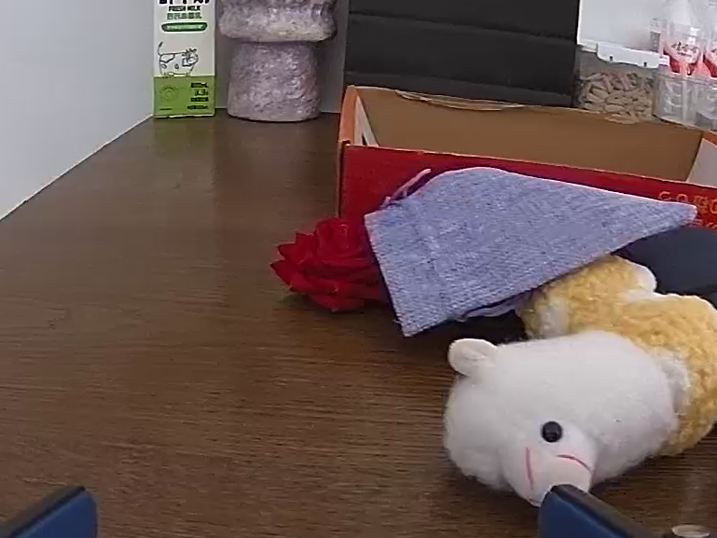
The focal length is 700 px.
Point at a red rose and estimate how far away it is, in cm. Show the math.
Pixel: (326, 265)
Endpoints: (286, 283), (373, 254)
Size in pixels = sqrt((373 - 286)^2 + (283 - 254)^2) = 92 px
Physical size ≈ 4.6 cm
Distance from the camera = focal length * physical size / size in pixels = 700 * 4.6 / 92 = 35.0 cm
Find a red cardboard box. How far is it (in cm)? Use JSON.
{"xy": [394, 156], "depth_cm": 36.5}
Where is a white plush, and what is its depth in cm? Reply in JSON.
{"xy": [612, 395], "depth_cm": 21.2}
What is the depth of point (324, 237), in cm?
34.6
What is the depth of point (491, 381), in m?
0.222
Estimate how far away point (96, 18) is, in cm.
83.7
